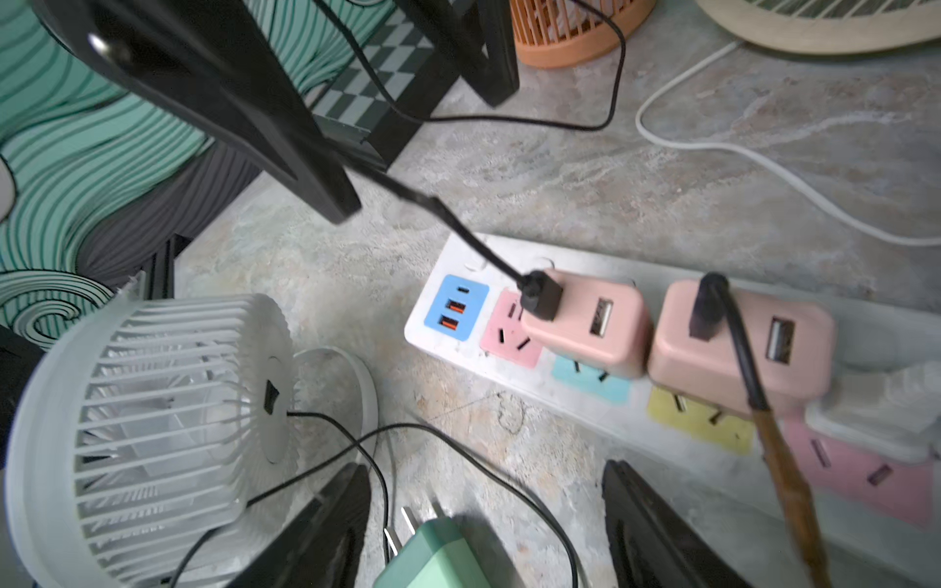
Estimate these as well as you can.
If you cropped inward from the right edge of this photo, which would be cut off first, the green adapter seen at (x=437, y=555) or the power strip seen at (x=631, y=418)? the power strip
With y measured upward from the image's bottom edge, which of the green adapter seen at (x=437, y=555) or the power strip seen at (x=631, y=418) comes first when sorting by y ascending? the green adapter
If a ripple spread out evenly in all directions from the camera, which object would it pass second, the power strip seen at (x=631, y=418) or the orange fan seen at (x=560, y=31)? the orange fan
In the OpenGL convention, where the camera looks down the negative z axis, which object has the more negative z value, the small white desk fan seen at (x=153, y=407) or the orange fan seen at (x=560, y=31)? the orange fan
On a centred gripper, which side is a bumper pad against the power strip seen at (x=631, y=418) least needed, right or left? left
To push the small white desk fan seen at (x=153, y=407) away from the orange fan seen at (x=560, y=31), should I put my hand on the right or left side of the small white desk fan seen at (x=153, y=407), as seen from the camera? right
